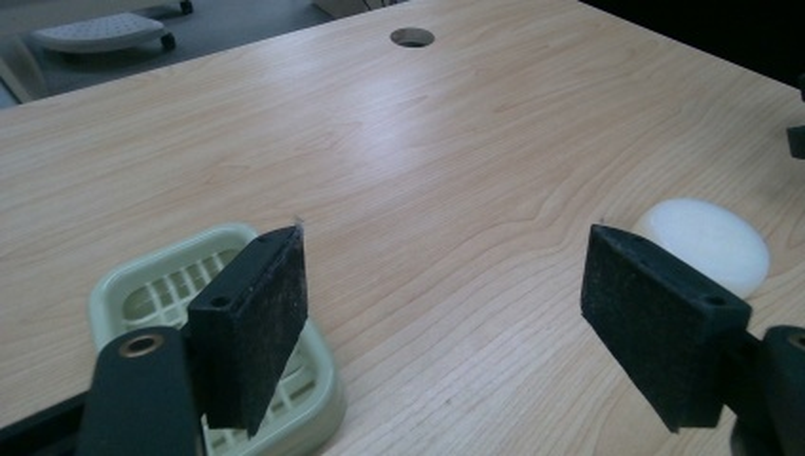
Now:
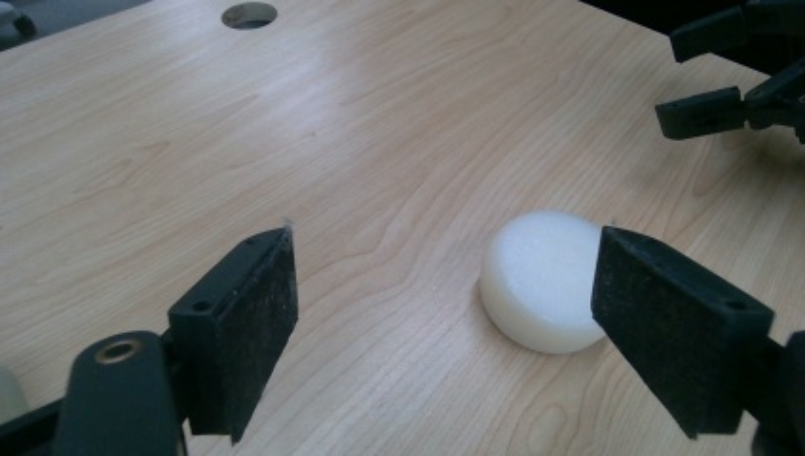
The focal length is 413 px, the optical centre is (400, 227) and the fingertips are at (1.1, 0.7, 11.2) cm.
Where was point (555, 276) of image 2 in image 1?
[703, 244]
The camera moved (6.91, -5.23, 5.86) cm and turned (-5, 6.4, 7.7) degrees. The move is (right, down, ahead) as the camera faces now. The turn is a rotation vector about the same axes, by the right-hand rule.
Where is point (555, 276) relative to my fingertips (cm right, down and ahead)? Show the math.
Same point in image 1: (703, 244)
Lens distortion: small
Corrected for the turn = (703, 244) rotated by (5, -6.4, -7.7) degrees = (636, 173)
Parallax in y = 173 - 276 = -103 px
Pixels from centre = 173 - 227 = -54 px
Depth = (focal length * move down - pixels from centre * move ahead) / parallax = (413 * (-5.23) - (-54) * 5.86) / (-103) = (-2159.99 - (-316.44)) / (-103) = -1843.55 / (-103) = 17.9 cm
Right of the camera = (x - centre x) * depth / focal length = (555 - 400) * 17.9 / 413 = 6.7 cm
Down from the camera = (y - centre y) * depth / focal length = (276 - 227) * 17.9 / 413 = 2.1 cm
From the fingertips = (right, down, depth) - fingertips = (6.7, 2.1, 17.9) - (1.1, 0.7, 11.2) = (5.6, 1.4, 6.7) cm
Between the fingers? no
